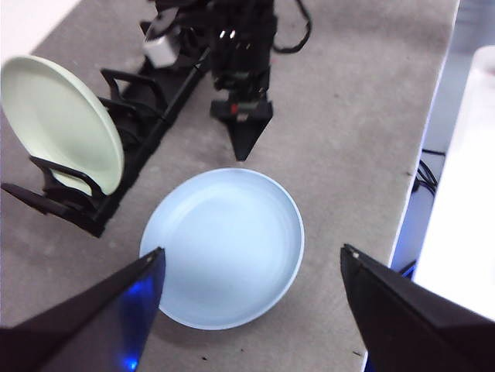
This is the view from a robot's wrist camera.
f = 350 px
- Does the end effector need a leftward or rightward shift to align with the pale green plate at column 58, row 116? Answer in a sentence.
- With respect to the fingers, the pale green plate at column 58, row 116 is located on the left.
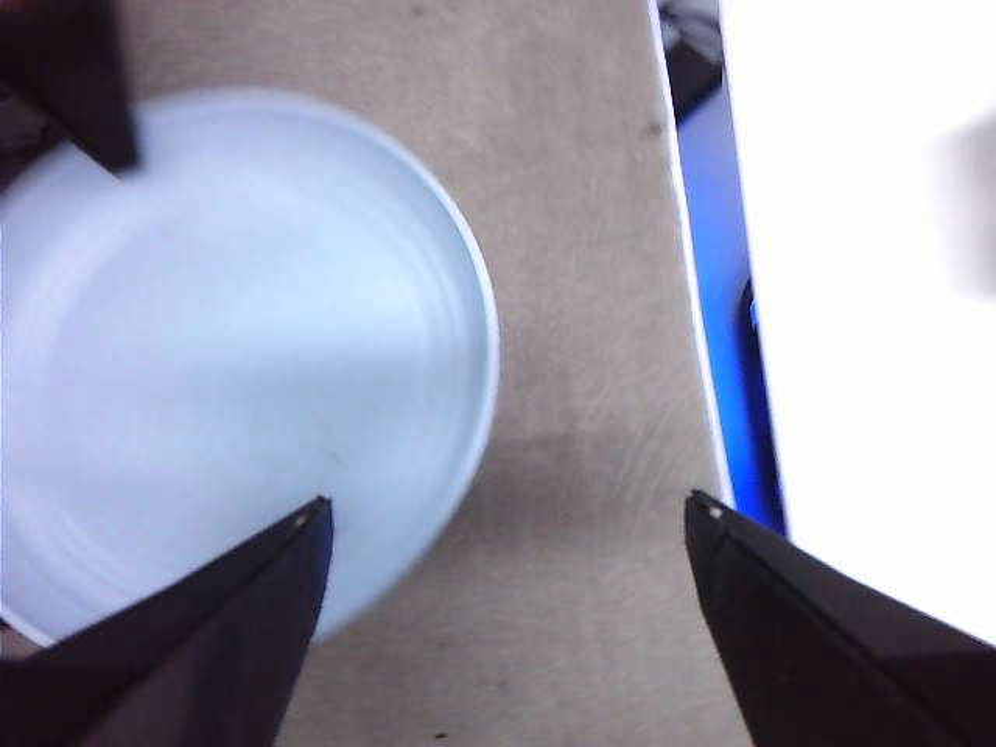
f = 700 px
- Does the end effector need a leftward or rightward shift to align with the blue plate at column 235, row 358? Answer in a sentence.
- With respect to the fingers, the blue plate at column 235, row 358 is located on the left.
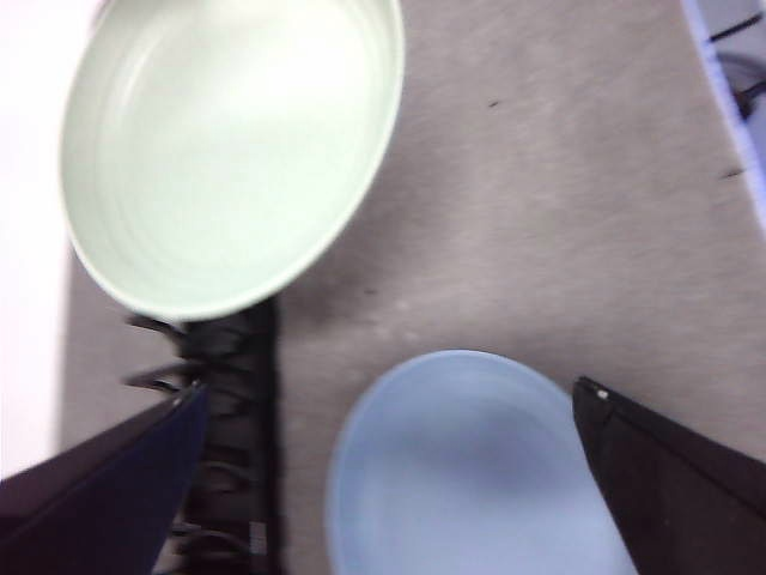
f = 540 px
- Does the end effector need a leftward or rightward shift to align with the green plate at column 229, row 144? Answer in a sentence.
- With respect to the fingers, the green plate at column 229, row 144 is located on the left.
